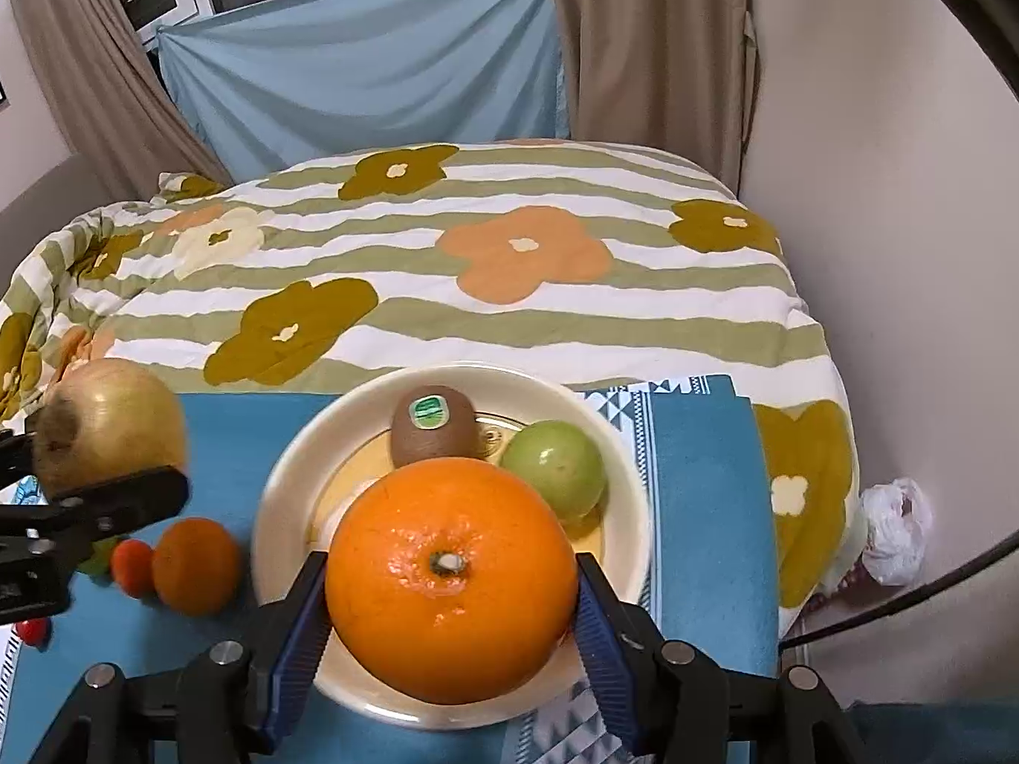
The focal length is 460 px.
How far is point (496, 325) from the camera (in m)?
0.61
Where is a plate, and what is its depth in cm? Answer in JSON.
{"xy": [305, 471], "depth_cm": 25.6}
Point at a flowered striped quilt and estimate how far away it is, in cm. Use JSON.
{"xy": [586, 267], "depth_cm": 65.1}
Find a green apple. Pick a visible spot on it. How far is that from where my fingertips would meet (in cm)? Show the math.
Where the fingertips would meet: pixel (453, 573), depth ≈ 12.9 cm
Green apple: pixel (552, 454), depth ≈ 20.4 cm
Ahead = object depth − fingertip depth = 20.4 − 12.9 = 7.5 cm
Right of the fingertips ≈ 4.6 cm
Down from the fingertips ≈ -3.4 cm
Total distance = √(ahead² + right² + down²) = √(7.5² + 4.6² + (-3.4)²) = 9.4 cm
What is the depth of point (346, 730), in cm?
19.3
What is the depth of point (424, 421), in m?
0.24
